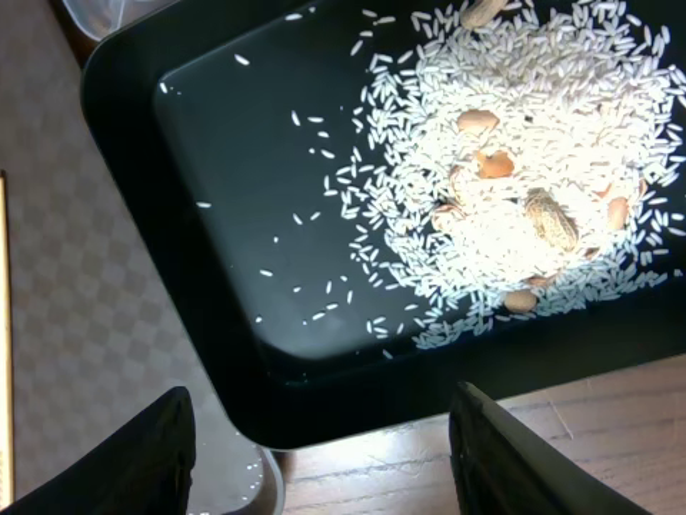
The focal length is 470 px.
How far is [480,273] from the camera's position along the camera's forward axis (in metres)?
0.216

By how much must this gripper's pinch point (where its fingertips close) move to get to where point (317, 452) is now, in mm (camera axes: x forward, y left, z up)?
(161, 8, -73)

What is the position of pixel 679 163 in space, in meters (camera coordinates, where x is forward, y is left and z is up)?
(0.198, -0.138, 0.038)

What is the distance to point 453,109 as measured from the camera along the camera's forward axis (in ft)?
0.649

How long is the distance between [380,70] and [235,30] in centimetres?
6.5

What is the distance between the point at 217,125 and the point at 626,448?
254 millimetres

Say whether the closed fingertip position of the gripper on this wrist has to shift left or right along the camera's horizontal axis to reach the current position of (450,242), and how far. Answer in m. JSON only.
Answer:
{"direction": "right", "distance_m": 0.055}

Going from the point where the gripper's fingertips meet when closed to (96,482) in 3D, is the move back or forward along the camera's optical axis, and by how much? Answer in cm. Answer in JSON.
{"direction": "back", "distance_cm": 3.7}

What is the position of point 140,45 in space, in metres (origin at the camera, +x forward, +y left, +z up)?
(0.178, 0.081, 0.085)

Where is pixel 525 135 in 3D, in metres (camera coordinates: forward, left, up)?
(0.196, -0.075, 0.051)

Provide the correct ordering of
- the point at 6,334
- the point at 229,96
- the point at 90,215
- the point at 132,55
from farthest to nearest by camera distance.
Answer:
the point at 6,334 → the point at 90,215 → the point at 229,96 → the point at 132,55

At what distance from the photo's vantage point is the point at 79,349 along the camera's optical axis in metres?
0.252

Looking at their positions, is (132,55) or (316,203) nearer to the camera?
(132,55)

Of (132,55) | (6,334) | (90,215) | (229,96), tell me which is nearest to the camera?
(132,55)

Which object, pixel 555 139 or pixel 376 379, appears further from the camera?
pixel 376 379

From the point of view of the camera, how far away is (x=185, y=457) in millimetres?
88

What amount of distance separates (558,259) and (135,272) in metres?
0.204

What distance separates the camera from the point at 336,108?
204 millimetres

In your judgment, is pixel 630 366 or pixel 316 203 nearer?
pixel 630 366

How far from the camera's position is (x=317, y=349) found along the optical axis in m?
0.237

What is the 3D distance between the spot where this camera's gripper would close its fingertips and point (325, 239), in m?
0.133

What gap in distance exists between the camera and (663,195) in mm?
201

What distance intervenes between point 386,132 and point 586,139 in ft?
0.267

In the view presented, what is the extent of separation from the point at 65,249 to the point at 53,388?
0.088m

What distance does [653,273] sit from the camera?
0.693 ft

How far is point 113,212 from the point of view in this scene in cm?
22.8

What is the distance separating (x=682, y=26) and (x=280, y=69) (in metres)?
0.158
